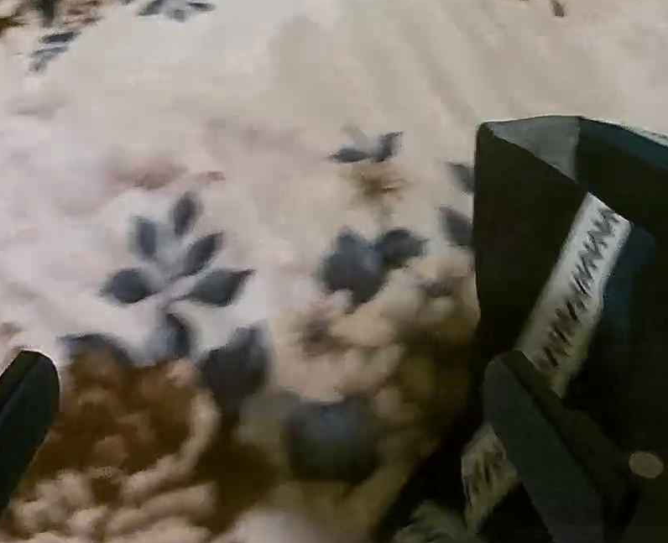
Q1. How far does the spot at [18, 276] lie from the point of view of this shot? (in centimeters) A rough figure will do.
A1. approximately 25 centimeters

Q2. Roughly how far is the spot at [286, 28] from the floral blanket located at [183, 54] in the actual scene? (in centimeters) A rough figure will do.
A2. approximately 7 centimeters

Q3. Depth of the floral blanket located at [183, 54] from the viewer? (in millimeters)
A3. approximately 304 millimeters

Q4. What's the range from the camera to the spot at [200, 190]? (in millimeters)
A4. approximately 275 millimeters

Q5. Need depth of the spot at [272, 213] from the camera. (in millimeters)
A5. approximately 274 millimeters

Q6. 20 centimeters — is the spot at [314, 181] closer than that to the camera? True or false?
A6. false

